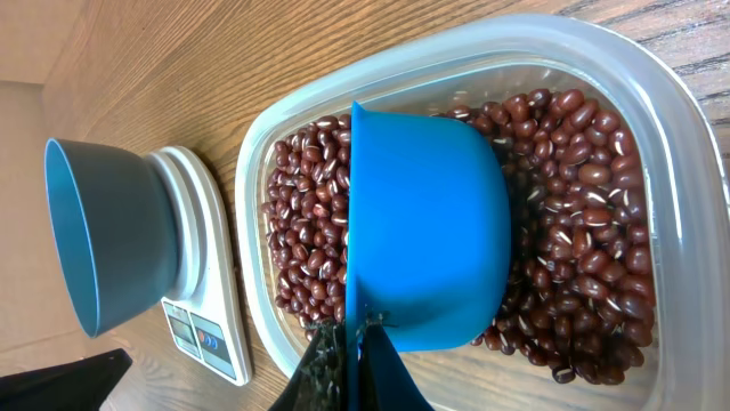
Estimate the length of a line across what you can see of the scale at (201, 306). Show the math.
Physical size ≈ 21.7 cm
Edges: (174, 147), (212, 370)
Size in pixels = √((212 - 174)² + (370 - 147)²) = 226 px
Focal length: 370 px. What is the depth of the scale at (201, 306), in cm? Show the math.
Depth = focal length × physical size / size in pixels = 370 × 21.7 / 226 = 35.5 cm
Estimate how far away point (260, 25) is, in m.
0.261
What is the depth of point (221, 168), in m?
0.325
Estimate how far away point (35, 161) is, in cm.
90.6
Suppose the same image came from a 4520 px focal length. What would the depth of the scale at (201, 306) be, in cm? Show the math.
Depth = focal length × physical size / size in pixels = 4520 × 21.7 / 226 = 434.0 cm
